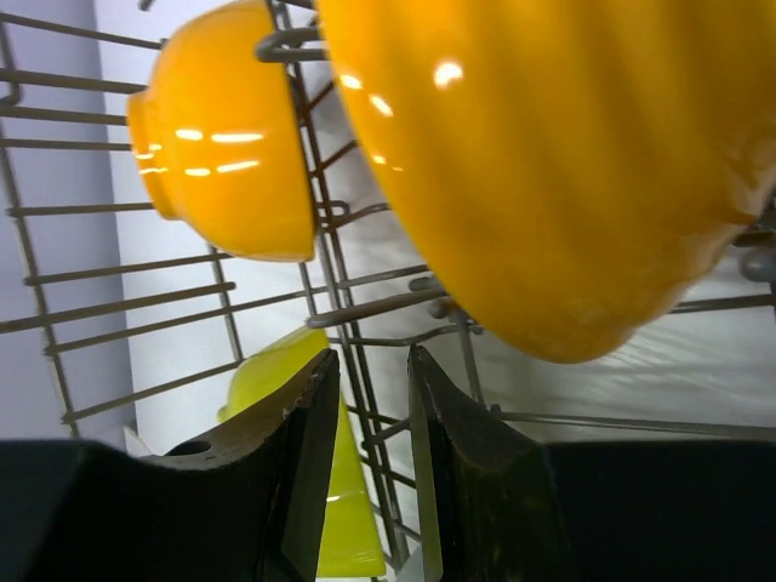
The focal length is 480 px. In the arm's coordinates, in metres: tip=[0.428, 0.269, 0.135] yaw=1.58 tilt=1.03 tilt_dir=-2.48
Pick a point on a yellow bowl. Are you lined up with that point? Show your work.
Yellow bowl: at (216, 146)
Where the gripper would land if it went straight down: (522, 319)
Error right in the image ≈ -0.053 m
Error up in the image ≈ 0.069 m
Image right, in the arm's axes = (cos(yaw), sin(yaw)) = (cos(1.58), sin(1.58)) = (-0.009, 1.000)
Image up, in the arm's axes = (-sin(yaw), cos(yaw)) = (-1.000, -0.009)
Move = error right × image right + error up × image up = -0.053 × (-0.009, 1.000) + 0.069 × (-1.000, -0.009) = (-0.069, -0.054) m
Goal = tip + move = (0.428, 0.269) + (-0.069, -0.054) = (0.359, 0.215) m
Distance to move = √((-0.069)² + (-0.054)²) = 0.088 m
Lined up (within 0.02 m)? 0.088 ≥ 0.02, so no
